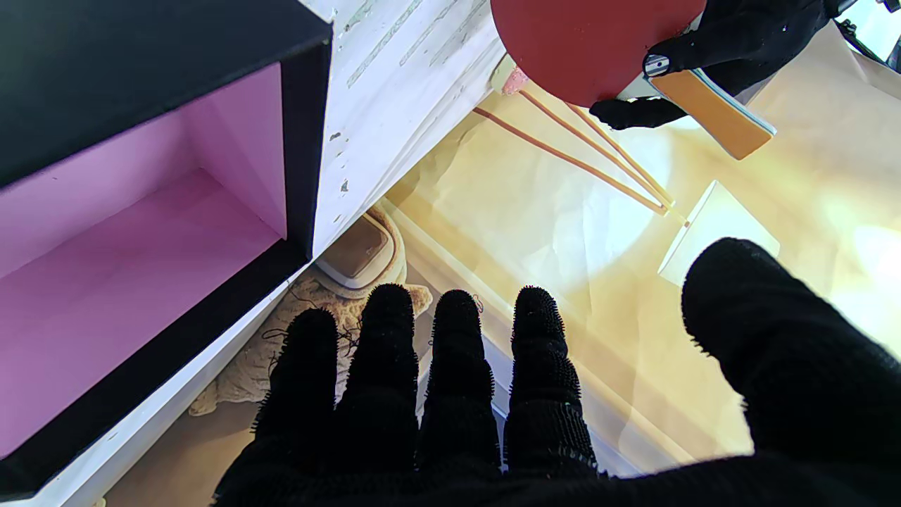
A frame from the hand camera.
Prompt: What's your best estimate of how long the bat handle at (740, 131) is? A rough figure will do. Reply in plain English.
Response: It's 4 in long.

